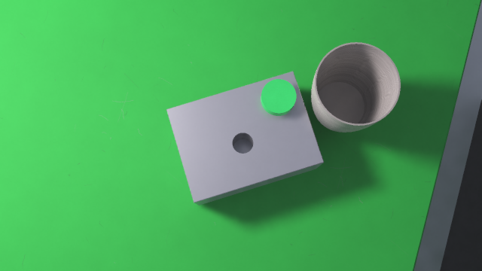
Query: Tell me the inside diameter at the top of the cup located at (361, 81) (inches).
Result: 2.9
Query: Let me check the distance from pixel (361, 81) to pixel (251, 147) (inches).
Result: 5.2
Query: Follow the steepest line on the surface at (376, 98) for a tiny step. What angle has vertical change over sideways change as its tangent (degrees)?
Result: 81
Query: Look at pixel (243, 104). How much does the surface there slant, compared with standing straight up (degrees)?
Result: 90
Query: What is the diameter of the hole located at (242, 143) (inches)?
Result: 0.8
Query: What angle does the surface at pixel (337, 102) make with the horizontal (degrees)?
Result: 0
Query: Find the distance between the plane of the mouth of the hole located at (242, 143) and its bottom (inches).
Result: 1.5
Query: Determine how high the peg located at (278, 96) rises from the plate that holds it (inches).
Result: 0.5
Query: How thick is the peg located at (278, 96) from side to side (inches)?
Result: 1.3
